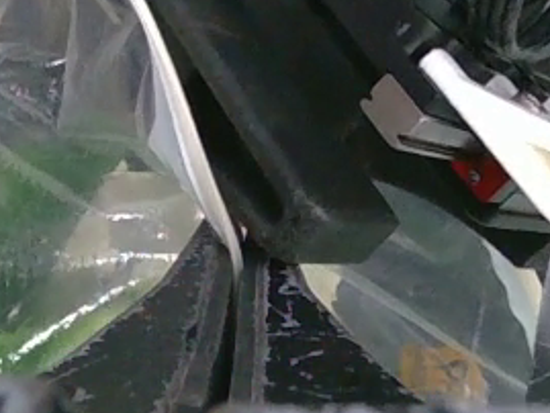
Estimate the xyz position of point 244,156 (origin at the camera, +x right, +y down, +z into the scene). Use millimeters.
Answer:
(-5, -8, 133)

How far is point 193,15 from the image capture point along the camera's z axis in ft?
0.44

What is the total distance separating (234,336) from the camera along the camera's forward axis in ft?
0.31

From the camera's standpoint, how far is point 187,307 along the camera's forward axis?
0.10 m

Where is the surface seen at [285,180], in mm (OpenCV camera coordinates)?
(1, -4, 121)

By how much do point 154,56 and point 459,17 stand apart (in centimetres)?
4.9

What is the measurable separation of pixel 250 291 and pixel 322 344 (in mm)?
20

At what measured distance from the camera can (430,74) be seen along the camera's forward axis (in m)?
0.13

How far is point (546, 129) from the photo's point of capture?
5.03 inches

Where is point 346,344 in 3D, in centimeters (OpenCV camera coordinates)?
(0.7, 1.4, 9.1)

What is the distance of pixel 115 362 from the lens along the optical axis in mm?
85

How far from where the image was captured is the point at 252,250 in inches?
4.83

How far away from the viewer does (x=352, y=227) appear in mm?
125

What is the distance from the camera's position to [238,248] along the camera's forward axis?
4.87 inches
